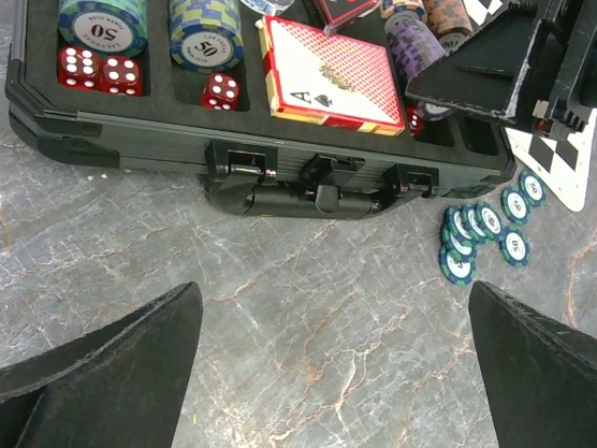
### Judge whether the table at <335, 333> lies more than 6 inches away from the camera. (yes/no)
yes

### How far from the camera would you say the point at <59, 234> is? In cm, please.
I'd say 25.9 centimetres.

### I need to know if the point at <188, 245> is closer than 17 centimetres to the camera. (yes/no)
no

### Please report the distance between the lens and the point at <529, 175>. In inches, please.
18.3 inches or so.

